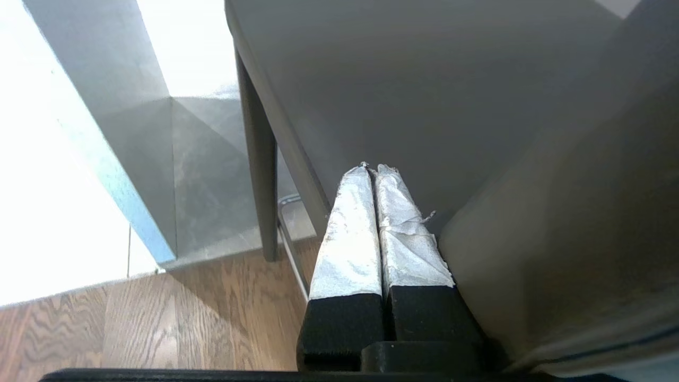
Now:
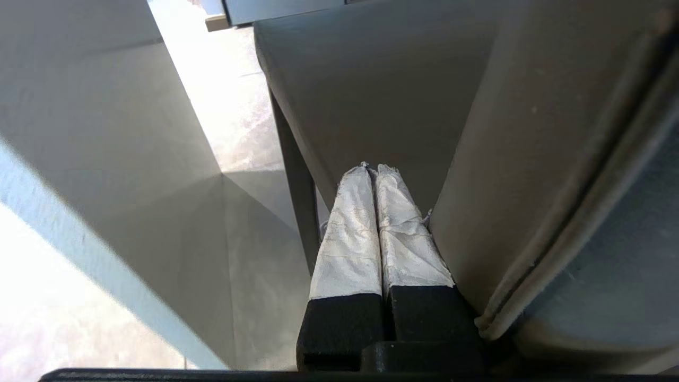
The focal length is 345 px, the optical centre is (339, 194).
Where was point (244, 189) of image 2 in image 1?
[192, 112]
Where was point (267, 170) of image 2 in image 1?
[217, 98]
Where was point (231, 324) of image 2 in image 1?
[174, 219]
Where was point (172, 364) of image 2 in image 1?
[117, 252]
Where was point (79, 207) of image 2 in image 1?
[52, 39]
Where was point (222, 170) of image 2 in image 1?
[171, 93]
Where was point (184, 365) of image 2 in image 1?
[129, 253]
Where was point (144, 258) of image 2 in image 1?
[101, 113]
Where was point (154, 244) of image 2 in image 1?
[109, 109]
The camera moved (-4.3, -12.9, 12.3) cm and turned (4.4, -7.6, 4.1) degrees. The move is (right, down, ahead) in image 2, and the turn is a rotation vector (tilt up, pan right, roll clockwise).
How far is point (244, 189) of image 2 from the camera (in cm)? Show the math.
Match in image 1: (192, 112)
Lens distortion: small
With the camera's turn undone = (192, 112) rotated by (-4.4, 7.6, -4.1) degrees = (241, 151)
Shift in y = 151 − 189 = -38 px
Pixels from centre = 151 − 194 = -43 px
Depth = (focal length × move down − pixels from centre × move ahead) / shift = (345 × (-12.9) − (-43) × 12.3) / (-38) = (-4450.5 − (-528.9)) / (-38) = -3921.6 / (-38) = 103.2 cm
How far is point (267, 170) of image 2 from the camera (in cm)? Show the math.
Match in image 1: (217, 98)
Lens distortion: small
With the camera's turn undone = (217, 98) rotated by (-4.4, 7.6, -4.1) degrees = (263, 136)
Shift in y = 136 − 170 = -34 px
Pixels from centre = 136 − 194 = -58 px
Depth = (focal length × move down − pixels from centre × move ahead) / shift = (345 × (-12.9) − (-58) × 12.3) / (-34) = (-4450.5 − (-713.4)) / (-34) = -3737.1 / (-34) = 109.9 cm
